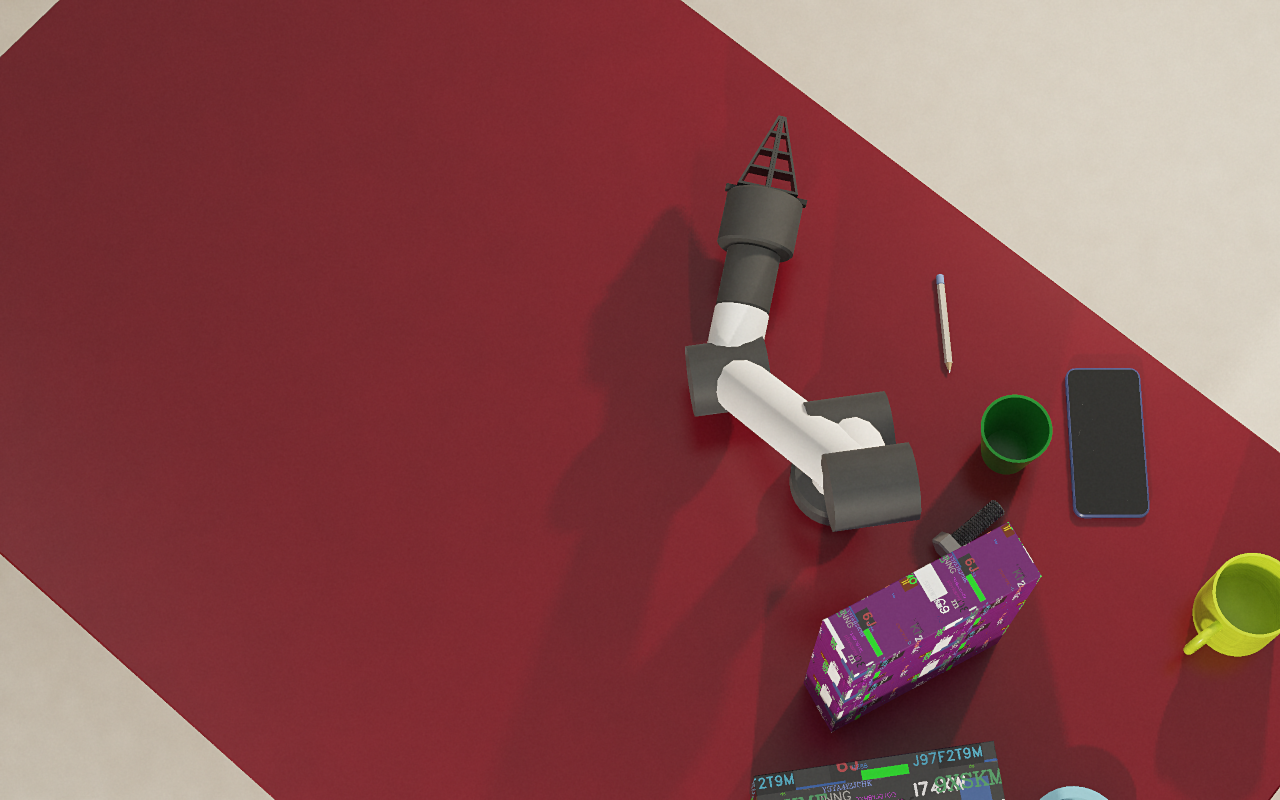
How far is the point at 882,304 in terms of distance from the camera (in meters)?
2.415

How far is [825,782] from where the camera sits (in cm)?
215.8

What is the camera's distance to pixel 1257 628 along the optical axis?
2.298 meters

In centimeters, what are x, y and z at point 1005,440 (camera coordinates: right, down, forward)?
(37.9, 4.2, 236.2)

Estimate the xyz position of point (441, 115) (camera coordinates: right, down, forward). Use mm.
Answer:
(-217, -310, 2488)

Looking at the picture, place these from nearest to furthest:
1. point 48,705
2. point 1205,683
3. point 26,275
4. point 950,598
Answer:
1. point 950,598
2. point 1205,683
3. point 26,275
4. point 48,705

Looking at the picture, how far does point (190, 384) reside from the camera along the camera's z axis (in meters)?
2.393

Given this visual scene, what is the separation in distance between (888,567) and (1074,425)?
0.810 feet

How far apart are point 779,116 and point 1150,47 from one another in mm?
1154

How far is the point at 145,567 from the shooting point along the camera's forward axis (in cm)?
233.1

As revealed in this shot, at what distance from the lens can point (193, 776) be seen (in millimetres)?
3013

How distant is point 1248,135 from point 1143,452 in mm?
1097

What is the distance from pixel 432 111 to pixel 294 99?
152mm

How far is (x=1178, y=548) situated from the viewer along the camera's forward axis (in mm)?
2329

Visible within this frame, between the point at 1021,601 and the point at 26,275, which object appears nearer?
the point at 1021,601

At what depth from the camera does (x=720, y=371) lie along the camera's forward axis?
7.501 ft

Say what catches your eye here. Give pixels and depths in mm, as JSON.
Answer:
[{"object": "mug", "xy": [1238, 606], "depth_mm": 2305}, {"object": "phone", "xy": [1106, 443], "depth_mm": 2356}]

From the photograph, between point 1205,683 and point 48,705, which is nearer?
point 1205,683
